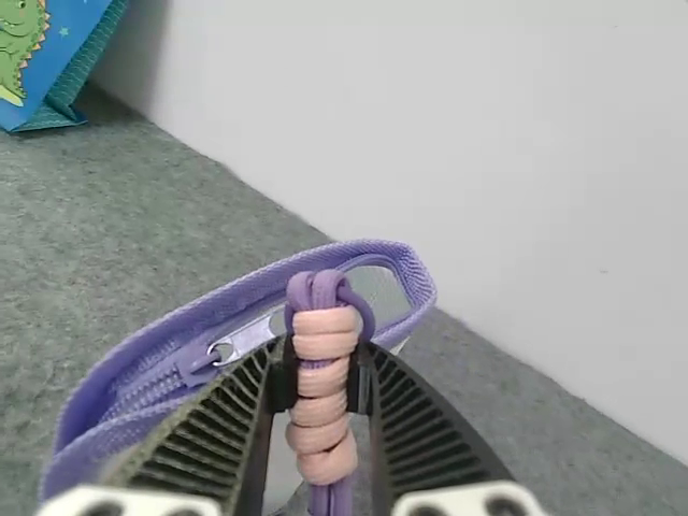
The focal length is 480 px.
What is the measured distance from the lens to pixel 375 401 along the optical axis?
0.342 feet

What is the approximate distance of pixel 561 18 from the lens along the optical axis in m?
0.369

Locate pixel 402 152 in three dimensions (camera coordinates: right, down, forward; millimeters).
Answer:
(46, -103, 467)

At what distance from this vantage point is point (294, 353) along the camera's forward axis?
0.402 feet

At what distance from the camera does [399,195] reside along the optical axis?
0.487 meters

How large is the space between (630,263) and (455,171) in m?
0.171

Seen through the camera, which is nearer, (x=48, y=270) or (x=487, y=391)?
(x=48, y=270)

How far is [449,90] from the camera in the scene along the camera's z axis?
425 mm

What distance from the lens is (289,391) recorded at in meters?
0.118

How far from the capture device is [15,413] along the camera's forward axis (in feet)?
0.949

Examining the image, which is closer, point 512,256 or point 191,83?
point 512,256

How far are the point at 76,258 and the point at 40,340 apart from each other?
0.082 meters

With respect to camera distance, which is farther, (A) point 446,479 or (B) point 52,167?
(B) point 52,167

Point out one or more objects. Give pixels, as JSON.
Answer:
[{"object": "zipper slider", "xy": [220, 350]}]

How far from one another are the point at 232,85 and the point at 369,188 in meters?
0.182

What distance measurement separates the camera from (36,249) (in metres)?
0.380

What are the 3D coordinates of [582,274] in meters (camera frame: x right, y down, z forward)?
(0.208, 0.014, 0.444)

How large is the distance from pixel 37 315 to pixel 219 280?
0.138 meters
